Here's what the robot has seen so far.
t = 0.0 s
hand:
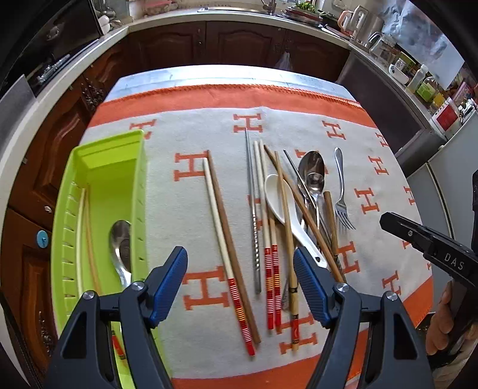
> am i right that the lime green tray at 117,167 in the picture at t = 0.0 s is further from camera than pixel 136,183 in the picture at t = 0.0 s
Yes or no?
Yes
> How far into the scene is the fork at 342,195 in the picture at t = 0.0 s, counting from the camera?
23.7 centimetres
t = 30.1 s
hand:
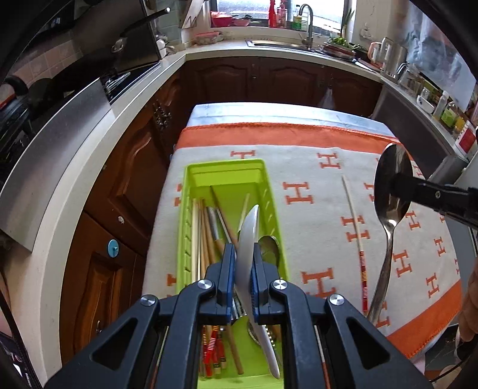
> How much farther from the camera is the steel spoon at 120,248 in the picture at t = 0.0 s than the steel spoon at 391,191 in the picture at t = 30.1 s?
6.1 centimetres
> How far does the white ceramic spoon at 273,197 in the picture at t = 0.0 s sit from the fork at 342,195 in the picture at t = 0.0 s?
11.4 centimetres
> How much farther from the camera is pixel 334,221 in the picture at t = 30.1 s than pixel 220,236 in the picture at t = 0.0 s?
6.4 centimetres
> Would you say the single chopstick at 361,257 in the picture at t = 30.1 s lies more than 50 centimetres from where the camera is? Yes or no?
No
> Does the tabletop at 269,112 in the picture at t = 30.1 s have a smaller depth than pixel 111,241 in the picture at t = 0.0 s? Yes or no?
No
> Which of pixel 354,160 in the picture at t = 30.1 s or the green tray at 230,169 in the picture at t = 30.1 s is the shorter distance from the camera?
The green tray at 230,169 in the picture at t = 30.1 s
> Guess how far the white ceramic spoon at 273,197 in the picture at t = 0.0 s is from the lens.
21.0 centimetres
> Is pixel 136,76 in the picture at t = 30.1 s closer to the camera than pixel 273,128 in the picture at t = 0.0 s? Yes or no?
No
